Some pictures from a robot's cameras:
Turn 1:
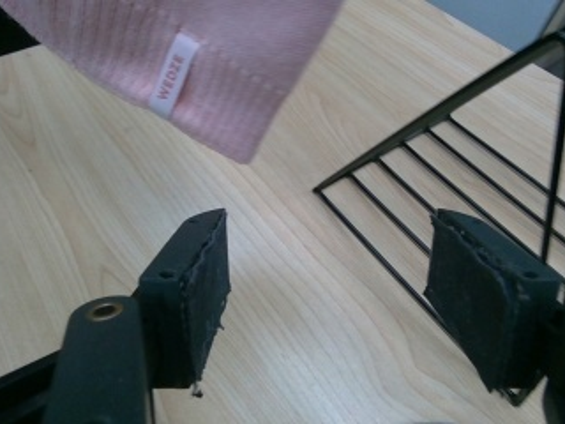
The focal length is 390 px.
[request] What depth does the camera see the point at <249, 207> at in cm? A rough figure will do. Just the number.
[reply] 29
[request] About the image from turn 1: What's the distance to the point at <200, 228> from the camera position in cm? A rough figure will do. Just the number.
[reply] 9
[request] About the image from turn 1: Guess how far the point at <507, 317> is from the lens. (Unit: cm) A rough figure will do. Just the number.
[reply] 7
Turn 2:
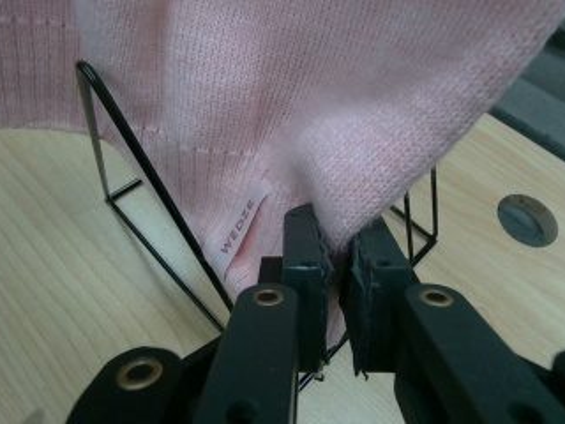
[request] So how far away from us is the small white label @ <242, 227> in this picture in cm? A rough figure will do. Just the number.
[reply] 13
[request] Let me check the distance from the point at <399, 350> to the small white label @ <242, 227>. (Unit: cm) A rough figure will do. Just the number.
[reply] 7
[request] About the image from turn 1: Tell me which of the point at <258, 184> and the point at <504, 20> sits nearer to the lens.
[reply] point at <258, 184>
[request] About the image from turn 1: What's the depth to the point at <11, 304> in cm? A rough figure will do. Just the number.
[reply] 25
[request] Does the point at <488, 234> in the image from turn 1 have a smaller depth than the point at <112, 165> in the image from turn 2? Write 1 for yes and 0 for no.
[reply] 1
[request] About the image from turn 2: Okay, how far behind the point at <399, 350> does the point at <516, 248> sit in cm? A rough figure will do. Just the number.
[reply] 21
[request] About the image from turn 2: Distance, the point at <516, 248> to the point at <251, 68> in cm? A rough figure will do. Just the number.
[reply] 27
